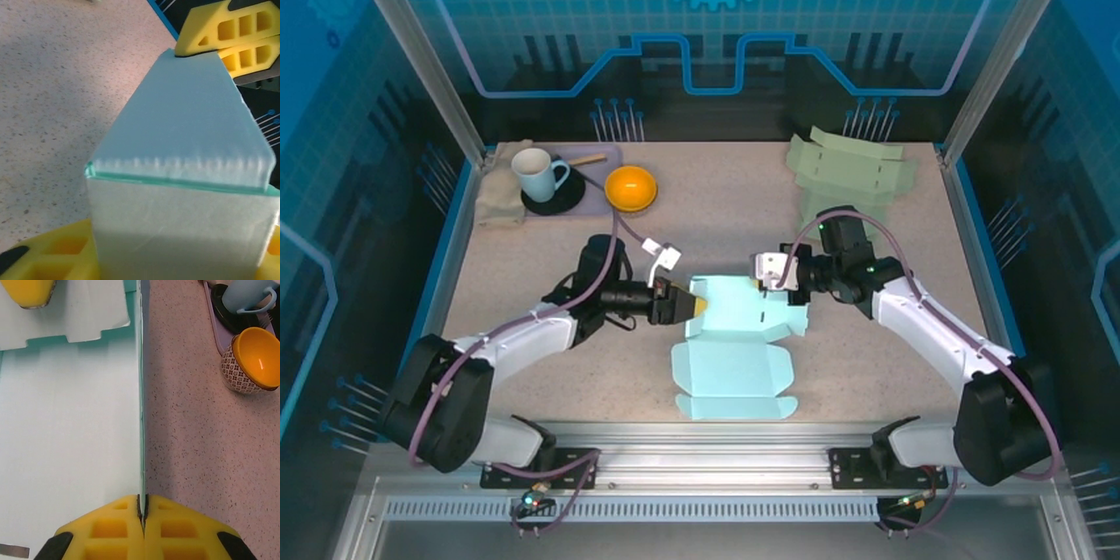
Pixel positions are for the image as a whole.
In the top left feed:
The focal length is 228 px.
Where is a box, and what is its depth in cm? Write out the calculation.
Position in the image: (179, 146)
Edges: (86, 164), (275, 164)
Span in the image = 275 − 86 = 189 px
Actual span ≈ 4.0 cm
Distance = focal length × actual span ÷ span in the image = 228 × 4.0 ÷ 189 = 4.8 cm
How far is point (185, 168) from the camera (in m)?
0.05
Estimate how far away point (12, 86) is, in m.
0.23
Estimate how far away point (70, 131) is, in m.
0.26
